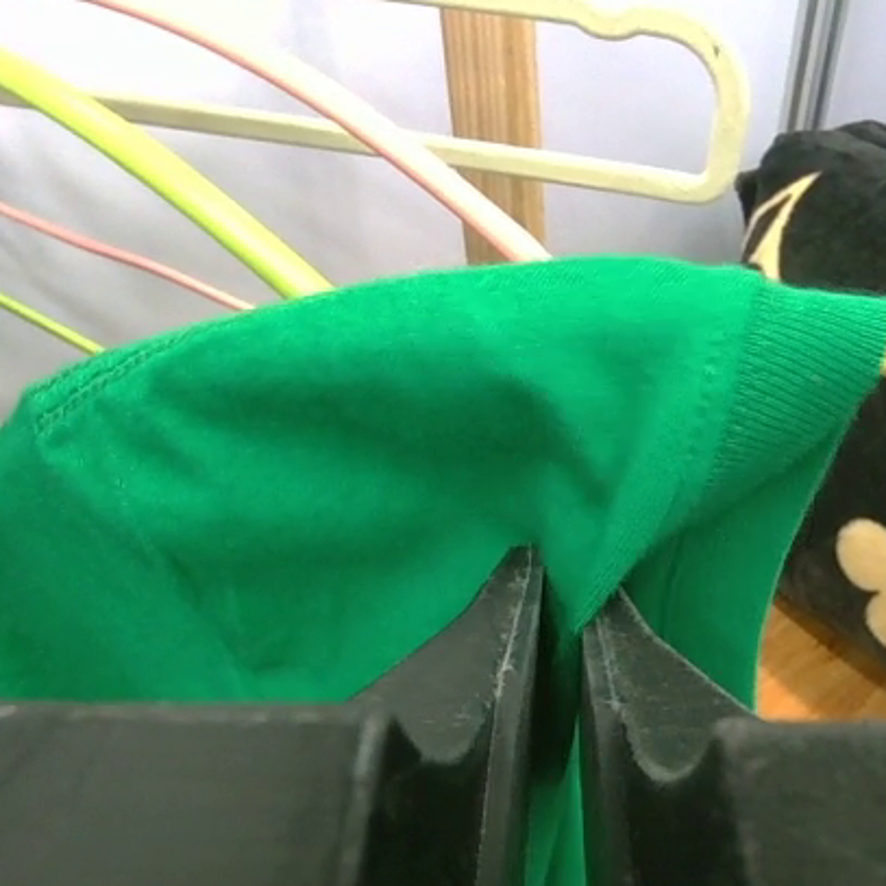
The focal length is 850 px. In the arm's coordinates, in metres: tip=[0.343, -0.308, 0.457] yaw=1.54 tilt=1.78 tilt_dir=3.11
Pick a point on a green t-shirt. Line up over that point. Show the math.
Green t-shirt: pixel (353, 462)
Going straight down, the gripper lands at: (557, 575)
Error right in the image ≈ -0.033 m
Error up in the image ≈ 0.004 m
Image right, in the arm's axes = (cos(yaw), sin(yaw)) = (cos(1.54), sin(1.54)) = (0.031, 1.000)
Image up, in the arm's axes = (-sin(yaw), cos(yaw)) = (-1.000, 0.031)
Move = error right · image right + error up · image up = -0.033 · (0.031, 1.000) + 0.004 · (-1.000, 0.031) = (-0.005, -0.033) m
Goal = tip + move = (0.343, -0.308) + (-0.005, -0.033) = (0.338, -0.341) m
Distance to move = √((-0.005)² + (-0.033)²) = 0.033 m
Lined up already (within 0.02 m)? 0.033 ≥ 0.02, so no
